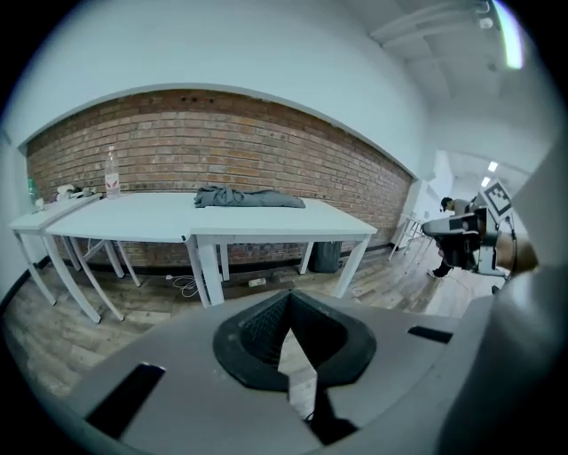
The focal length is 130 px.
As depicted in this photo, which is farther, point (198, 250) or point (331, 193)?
point (331, 193)

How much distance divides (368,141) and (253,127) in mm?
1086

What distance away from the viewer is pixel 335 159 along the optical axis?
112.8 centimetres

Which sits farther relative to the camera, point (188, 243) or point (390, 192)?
point (390, 192)

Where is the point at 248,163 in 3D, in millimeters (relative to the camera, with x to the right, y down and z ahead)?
(-274, -442, 885)

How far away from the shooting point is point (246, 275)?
118.4 cm

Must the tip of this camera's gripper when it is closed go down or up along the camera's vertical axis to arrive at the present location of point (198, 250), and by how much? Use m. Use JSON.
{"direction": "down", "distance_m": 0.030}

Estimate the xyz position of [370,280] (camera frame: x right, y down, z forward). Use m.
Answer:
(0.968, 0.636, 1.354)

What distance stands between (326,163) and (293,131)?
1.304 feet

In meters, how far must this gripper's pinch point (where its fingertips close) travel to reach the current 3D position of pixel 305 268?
1.263

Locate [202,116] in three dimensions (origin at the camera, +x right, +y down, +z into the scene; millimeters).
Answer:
(-549, -709, 639)

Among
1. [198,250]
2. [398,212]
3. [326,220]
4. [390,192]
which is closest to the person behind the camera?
[198,250]

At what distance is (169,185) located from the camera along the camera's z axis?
72.3 cm

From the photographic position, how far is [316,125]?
93.6 centimetres

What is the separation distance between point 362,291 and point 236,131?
176.7 centimetres

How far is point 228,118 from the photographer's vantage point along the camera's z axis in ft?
2.317

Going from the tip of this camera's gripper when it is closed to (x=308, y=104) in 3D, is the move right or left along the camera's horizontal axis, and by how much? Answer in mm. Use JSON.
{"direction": "right", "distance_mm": 135}

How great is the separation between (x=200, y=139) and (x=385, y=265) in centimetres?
252.4

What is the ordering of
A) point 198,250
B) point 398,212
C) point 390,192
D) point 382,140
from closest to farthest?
point 198,250 → point 382,140 → point 390,192 → point 398,212

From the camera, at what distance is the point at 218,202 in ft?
1.723

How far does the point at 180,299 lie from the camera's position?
0.790m

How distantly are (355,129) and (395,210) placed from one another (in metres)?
1.691

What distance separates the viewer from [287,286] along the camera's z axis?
3.768 feet

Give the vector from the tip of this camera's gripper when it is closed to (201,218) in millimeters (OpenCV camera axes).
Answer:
(-307, -80, 306)

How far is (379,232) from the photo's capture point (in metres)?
1.927

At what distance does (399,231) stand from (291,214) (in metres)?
2.667
